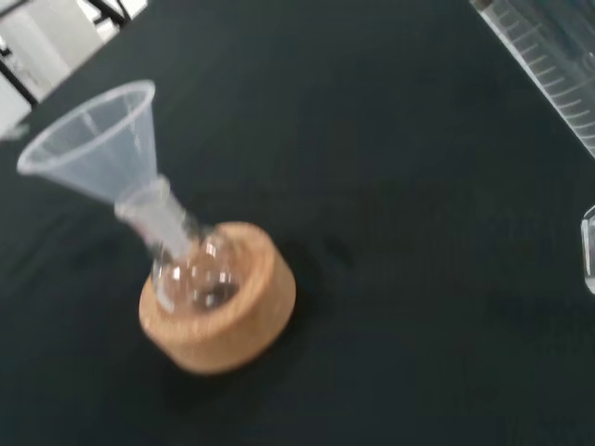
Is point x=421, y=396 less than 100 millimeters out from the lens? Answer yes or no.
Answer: no
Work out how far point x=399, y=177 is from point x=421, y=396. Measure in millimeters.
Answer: ~143 millimeters
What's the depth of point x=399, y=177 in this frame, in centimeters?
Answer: ~34.1 centimeters
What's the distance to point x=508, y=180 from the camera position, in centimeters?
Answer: ~30.6 centimeters
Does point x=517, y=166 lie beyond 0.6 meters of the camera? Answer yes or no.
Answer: no
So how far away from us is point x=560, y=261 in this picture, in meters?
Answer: ~0.259 meters
